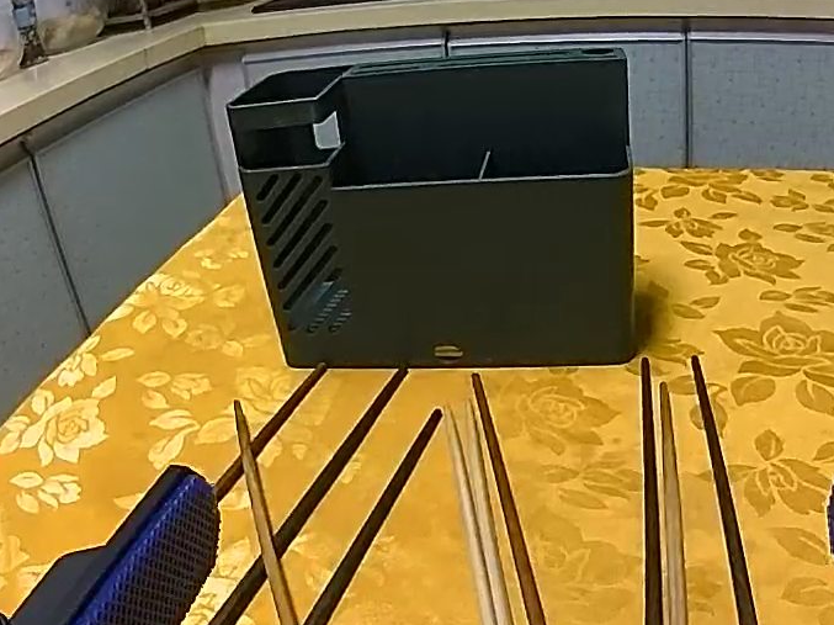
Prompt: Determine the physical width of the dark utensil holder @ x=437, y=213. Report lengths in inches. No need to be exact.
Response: About 8 in

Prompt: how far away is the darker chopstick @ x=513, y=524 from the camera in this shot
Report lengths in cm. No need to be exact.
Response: About 32 cm

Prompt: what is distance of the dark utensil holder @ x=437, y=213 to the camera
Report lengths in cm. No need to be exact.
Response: About 39 cm

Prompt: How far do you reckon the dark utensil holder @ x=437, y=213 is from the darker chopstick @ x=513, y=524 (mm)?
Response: About 161 mm

